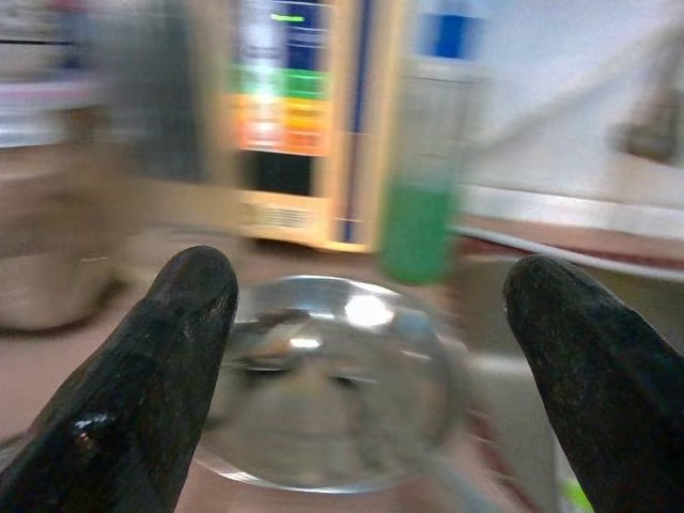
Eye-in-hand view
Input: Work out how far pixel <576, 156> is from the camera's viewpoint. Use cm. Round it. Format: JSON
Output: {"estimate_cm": 48}
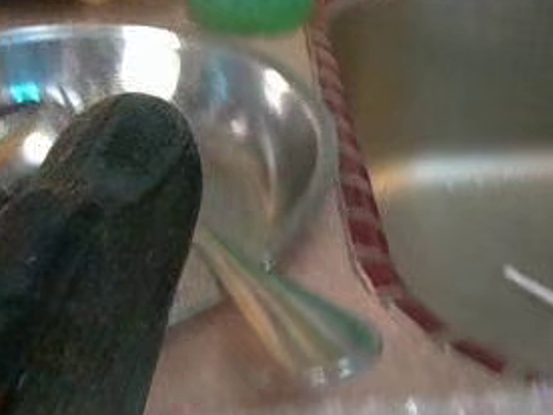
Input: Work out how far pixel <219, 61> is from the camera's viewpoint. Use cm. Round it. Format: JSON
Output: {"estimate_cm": 29}
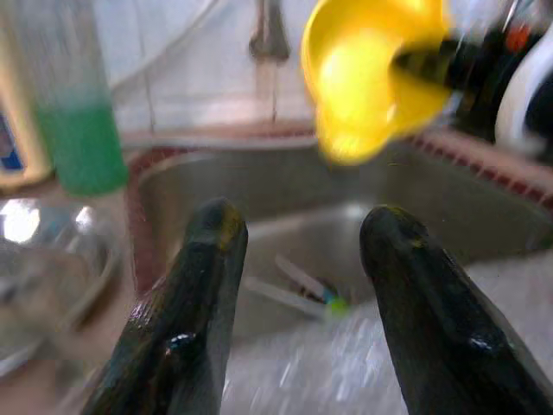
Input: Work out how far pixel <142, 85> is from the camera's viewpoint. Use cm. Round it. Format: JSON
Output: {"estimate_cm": 47}
